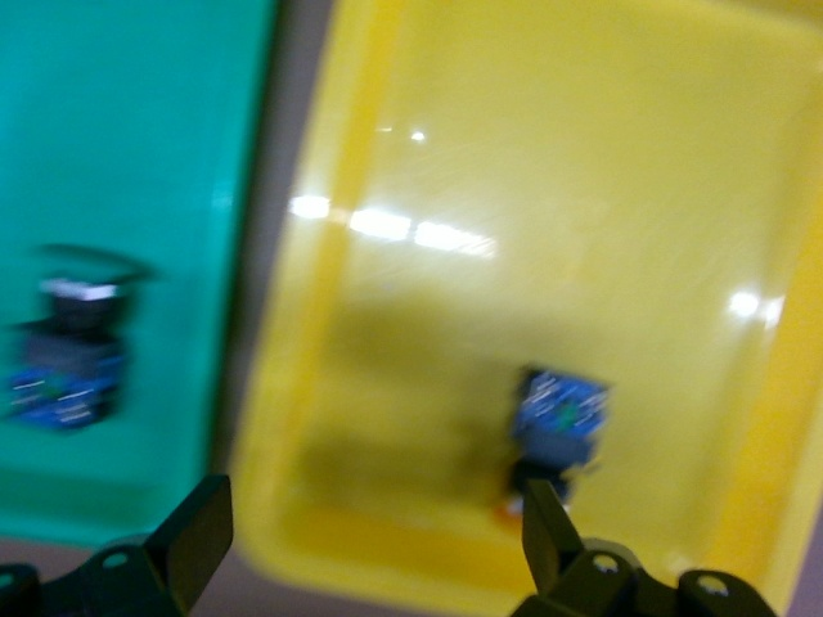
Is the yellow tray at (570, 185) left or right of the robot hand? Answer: Pretty sure it's right.
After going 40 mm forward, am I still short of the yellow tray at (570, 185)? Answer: Yes
